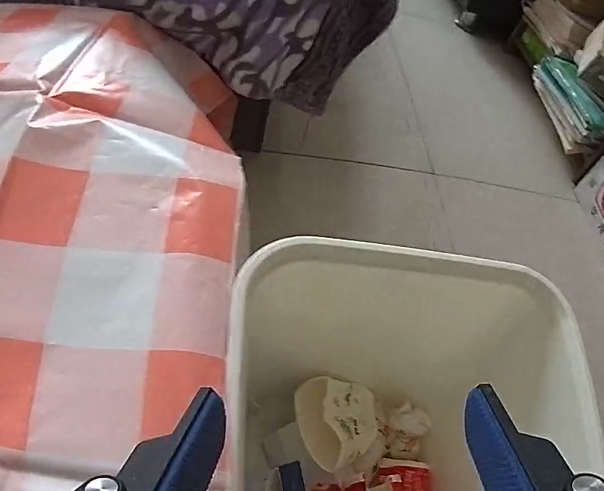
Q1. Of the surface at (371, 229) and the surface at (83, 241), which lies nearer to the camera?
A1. Between the surface at (83, 241) and the surface at (371, 229), the nearer to the camera turns out to be the surface at (83, 241).

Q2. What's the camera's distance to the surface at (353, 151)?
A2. Looking through the camera, the surface at (353, 151) is about 71.9 centimetres away.

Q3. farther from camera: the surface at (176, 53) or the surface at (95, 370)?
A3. Between the surface at (176, 53) and the surface at (95, 370), the one lying at greater depth is the surface at (176, 53).

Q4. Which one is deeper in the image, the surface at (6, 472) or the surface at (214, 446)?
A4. From the camera's viewpoint, the farther of the surface at (214, 446) and the surface at (6, 472) is the surface at (6, 472).

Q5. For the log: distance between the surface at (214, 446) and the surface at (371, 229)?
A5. Straight-line distance, the surface at (214, 446) to the surface at (371, 229): 55.1 centimetres.

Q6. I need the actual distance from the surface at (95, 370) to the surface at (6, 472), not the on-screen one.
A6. distance from the surface at (95, 370) to the surface at (6, 472) is roughly 6.9 centimetres

